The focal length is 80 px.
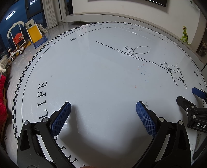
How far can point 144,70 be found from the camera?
15.6cm

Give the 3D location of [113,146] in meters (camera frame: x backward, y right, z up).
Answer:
(-0.079, 0.012, -0.084)

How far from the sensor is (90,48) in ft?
0.656

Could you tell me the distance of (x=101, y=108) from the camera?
0.112 metres

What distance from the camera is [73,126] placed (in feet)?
0.310

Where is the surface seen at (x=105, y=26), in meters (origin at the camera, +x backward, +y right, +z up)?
(-0.327, 0.009, 0.279)

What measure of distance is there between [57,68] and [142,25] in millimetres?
1223

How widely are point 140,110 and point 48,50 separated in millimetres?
303

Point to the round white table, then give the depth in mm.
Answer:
(90, 80), 140 mm

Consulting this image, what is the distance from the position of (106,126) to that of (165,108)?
0.108m

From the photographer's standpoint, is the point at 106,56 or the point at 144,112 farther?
the point at 106,56

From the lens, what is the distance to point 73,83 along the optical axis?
135 millimetres

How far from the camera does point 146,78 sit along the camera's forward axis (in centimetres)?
14.3

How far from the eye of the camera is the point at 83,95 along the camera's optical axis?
4.84 inches

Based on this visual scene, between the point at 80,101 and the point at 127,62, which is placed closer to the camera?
the point at 80,101

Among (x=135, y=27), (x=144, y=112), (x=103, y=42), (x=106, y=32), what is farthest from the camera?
(x=135, y=27)

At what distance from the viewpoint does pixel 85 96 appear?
0.121m

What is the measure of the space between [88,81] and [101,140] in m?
0.097
